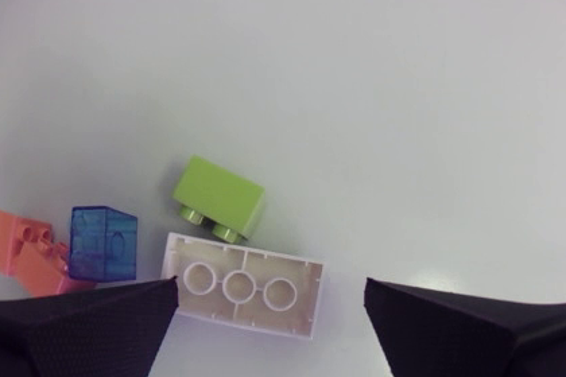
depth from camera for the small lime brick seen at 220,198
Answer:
110 millimetres
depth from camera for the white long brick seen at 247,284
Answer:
117 millimetres
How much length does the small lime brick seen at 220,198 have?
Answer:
33 millimetres
